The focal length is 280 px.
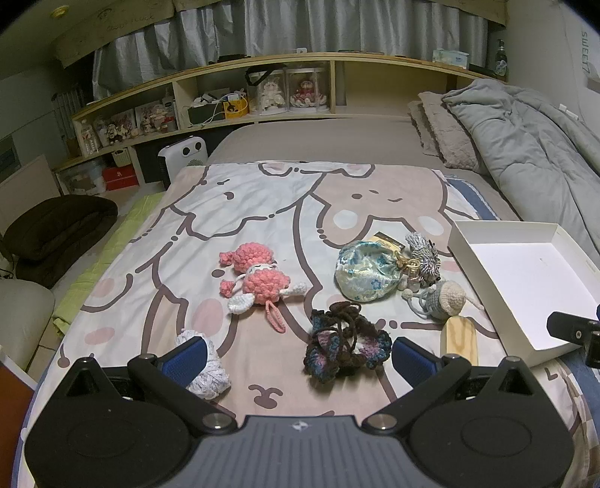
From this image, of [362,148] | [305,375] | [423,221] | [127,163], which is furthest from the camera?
[127,163]

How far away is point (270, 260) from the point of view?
410 millimetres

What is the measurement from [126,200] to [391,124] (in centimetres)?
128.8

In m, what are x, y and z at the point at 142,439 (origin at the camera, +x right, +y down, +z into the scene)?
(-0.035, 0.037, 0.048)

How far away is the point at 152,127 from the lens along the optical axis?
1.14 meters

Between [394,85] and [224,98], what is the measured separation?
2.744ft

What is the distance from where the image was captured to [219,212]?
0.54 meters

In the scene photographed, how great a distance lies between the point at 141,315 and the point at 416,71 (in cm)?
152.0

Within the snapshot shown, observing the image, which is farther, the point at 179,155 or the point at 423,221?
the point at 179,155

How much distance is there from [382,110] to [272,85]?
539 millimetres

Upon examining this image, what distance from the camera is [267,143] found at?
0.87 meters

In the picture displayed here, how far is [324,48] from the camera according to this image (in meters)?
1.06

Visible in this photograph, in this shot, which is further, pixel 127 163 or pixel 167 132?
pixel 127 163

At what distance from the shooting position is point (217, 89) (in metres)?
1.16

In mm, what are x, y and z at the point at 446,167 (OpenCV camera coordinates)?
(468, -341, 758)

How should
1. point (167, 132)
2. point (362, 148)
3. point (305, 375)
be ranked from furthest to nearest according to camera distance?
point (167, 132) > point (362, 148) > point (305, 375)

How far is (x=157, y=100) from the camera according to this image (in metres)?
1.11

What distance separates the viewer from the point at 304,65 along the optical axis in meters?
0.96

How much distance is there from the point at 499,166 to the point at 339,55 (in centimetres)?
74.8

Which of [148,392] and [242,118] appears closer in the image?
[148,392]

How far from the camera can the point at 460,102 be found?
687 mm

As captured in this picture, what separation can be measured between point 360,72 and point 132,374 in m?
1.50

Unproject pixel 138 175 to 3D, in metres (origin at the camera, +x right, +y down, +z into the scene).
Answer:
(-0.867, -0.537, 1.257)
